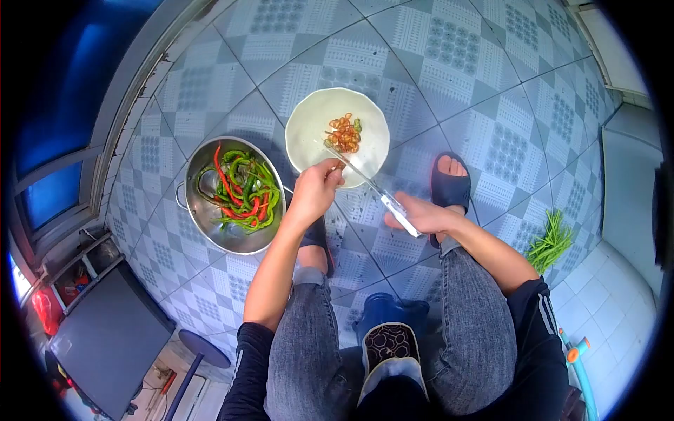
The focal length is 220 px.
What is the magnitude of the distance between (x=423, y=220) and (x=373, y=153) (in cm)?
17.8

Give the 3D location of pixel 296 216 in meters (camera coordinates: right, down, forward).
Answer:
(-0.066, -0.001, 0.315)

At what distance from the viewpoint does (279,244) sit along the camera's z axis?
0.314 m

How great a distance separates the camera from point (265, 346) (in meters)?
0.278

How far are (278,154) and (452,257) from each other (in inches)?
17.37

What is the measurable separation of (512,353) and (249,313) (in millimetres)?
392

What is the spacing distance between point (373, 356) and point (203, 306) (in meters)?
0.811

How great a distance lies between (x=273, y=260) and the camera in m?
0.315

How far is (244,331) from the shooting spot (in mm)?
300

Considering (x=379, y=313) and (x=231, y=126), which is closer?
(x=231, y=126)

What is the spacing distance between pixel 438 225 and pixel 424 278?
0.334m

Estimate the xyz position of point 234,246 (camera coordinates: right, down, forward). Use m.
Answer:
(-0.288, 0.081, 0.534)

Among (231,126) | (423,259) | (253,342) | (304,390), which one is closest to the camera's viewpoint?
(304,390)

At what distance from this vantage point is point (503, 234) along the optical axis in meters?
0.510

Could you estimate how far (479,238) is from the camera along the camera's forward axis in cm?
28.4

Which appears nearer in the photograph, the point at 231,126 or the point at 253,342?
the point at 253,342

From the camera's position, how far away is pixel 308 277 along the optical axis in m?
0.423

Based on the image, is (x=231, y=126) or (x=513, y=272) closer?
(x=513, y=272)

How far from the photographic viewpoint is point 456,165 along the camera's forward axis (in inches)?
16.76

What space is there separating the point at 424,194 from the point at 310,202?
300mm

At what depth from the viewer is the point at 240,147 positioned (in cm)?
46.6

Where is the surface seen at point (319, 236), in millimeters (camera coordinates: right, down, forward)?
(-50, 46, 513)

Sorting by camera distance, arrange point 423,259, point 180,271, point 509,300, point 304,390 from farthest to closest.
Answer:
1. point 180,271
2. point 423,259
3. point 509,300
4. point 304,390
